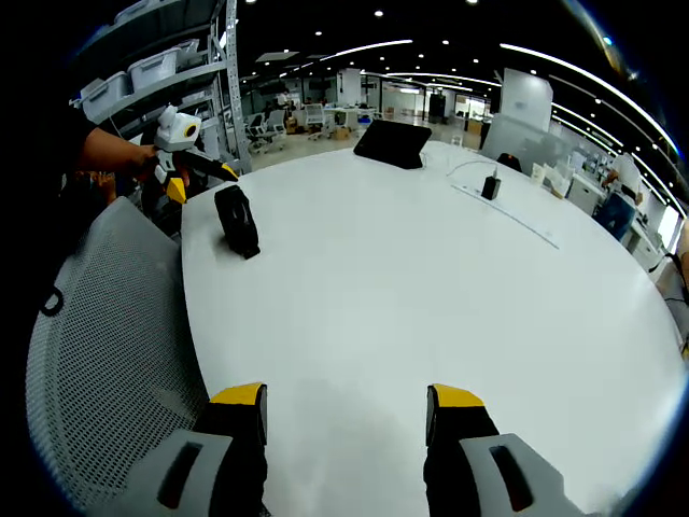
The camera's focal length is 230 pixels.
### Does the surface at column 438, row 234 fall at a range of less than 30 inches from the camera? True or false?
True.

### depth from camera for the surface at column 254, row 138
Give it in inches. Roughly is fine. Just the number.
139

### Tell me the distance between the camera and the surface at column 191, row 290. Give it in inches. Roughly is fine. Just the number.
10

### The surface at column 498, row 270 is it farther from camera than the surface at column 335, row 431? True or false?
True.

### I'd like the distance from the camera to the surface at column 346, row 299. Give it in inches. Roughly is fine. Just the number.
9

